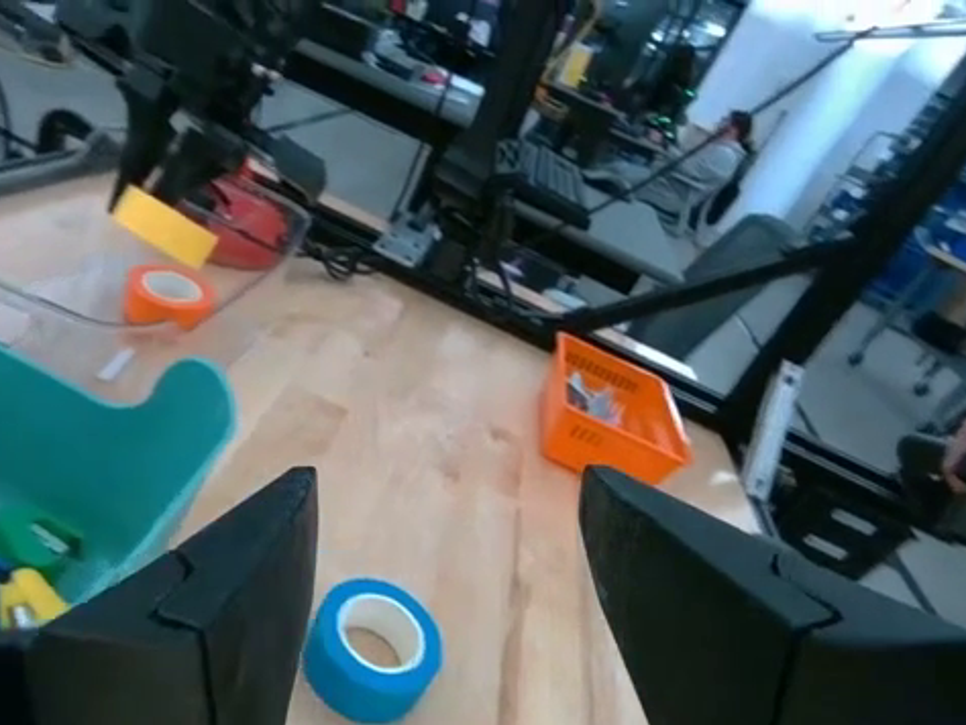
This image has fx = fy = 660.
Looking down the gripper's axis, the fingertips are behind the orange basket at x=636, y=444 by 14.2 inches.
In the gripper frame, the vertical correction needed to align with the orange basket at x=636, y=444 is 6.7 inches down.
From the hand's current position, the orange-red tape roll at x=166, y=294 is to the left.
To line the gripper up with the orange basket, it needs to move 7.1 inches right.
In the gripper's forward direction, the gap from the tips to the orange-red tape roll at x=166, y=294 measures 14.8 inches.
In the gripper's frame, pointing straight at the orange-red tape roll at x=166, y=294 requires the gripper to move down.
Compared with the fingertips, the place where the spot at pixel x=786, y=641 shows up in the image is lower.
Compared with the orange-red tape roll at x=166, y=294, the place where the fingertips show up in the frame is lower.
